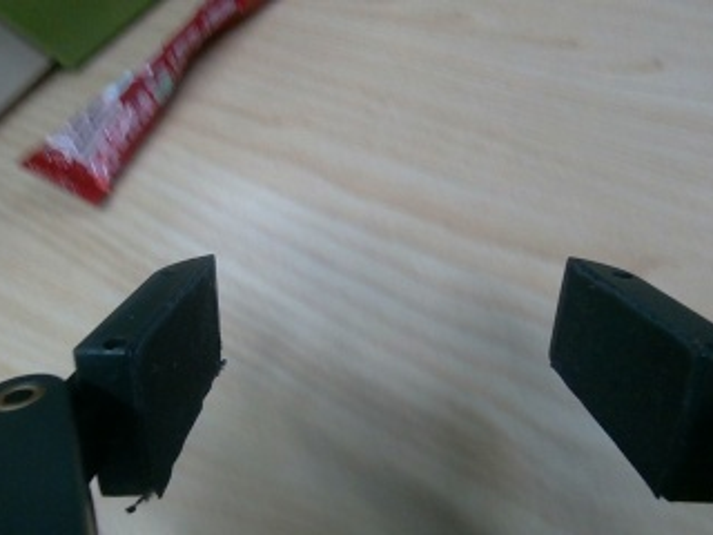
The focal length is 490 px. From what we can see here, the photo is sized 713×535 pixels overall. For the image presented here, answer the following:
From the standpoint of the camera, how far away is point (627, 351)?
0.079 m

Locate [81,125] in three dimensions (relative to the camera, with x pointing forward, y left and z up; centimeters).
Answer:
(16.3, 9.5, 4.9)

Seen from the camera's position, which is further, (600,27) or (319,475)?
(600,27)

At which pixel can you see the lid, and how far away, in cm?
(72, 23), 18.8 cm

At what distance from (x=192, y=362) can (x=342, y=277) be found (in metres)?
0.067

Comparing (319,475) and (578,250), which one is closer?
(319,475)

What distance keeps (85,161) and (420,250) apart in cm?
11.5

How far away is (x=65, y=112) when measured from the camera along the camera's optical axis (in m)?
0.186

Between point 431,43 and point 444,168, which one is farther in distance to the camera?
point 431,43

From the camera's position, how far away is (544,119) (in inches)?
7.12

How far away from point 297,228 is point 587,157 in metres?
0.103

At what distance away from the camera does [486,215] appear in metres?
0.158

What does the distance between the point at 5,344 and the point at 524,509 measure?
0.477ft

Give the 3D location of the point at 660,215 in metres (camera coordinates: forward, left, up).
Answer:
(0.157, -0.097, 0.017)

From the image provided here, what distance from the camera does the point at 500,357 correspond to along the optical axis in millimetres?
132

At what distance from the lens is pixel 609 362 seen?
3.27 inches

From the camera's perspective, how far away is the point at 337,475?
0.382ft

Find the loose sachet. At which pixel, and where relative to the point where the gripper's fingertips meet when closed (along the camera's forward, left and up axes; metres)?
(128, 105), offset (0.055, 0.086, 0.064)

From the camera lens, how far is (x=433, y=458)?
0.118 metres
